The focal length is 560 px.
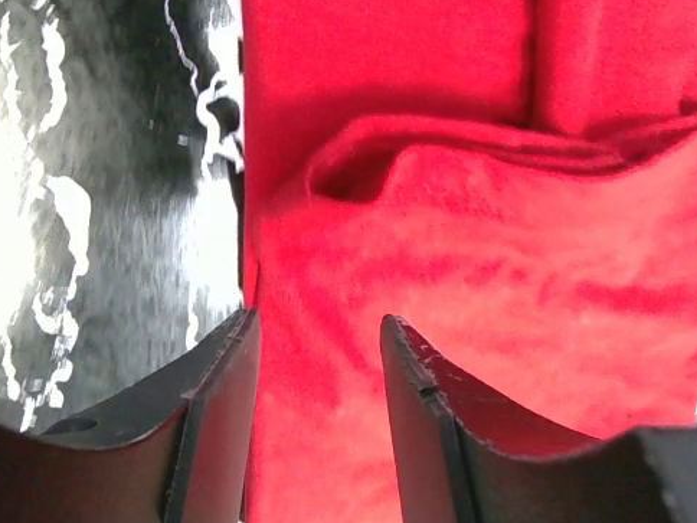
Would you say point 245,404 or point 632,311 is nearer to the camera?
point 245,404

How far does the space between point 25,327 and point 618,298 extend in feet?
0.776

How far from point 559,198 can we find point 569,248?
35 millimetres

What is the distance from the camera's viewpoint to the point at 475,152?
178 millimetres

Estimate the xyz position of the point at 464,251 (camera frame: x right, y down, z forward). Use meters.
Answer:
(0.042, -0.004, 0.208)

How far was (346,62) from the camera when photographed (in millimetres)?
164

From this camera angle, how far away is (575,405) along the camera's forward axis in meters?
0.283

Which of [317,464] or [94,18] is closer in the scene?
[94,18]

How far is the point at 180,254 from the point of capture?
0.602ft

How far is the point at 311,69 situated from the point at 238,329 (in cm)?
8.1

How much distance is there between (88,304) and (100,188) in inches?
1.63

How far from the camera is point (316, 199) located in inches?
6.61

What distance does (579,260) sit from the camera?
22.7 centimetres

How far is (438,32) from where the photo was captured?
0.170 metres

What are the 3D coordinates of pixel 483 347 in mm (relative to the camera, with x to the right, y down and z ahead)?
(57, 37, 241)

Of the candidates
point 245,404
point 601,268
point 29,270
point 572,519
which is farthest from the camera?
point 601,268

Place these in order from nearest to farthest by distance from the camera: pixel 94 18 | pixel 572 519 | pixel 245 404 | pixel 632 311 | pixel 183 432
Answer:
pixel 572 519
pixel 183 432
pixel 245 404
pixel 94 18
pixel 632 311

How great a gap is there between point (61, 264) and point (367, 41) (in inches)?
4.54

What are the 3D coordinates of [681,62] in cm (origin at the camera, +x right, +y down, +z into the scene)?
(12.3, -7.3, 20.8)

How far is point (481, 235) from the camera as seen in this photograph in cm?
20.4

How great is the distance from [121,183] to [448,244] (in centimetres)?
11.2

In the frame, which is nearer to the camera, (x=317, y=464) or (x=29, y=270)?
(x=29, y=270)

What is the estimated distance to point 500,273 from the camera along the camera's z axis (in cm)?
21.8
